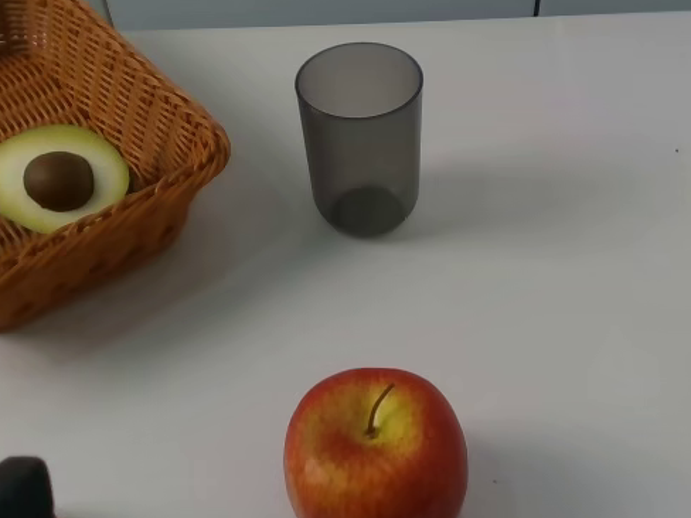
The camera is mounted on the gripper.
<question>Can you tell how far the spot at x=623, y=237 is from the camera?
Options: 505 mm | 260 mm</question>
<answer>505 mm</answer>
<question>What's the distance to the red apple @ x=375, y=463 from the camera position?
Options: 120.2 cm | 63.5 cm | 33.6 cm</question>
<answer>33.6 cm</answer>
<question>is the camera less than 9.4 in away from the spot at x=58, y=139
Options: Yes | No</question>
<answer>No</answer>
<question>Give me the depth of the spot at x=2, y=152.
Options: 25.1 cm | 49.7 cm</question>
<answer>49.7 cm</answer>
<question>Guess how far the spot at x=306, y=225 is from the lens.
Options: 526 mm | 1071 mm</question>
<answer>526 mm</answer>
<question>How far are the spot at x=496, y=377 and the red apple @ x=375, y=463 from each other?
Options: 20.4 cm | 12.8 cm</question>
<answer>12.8 cm</answer>
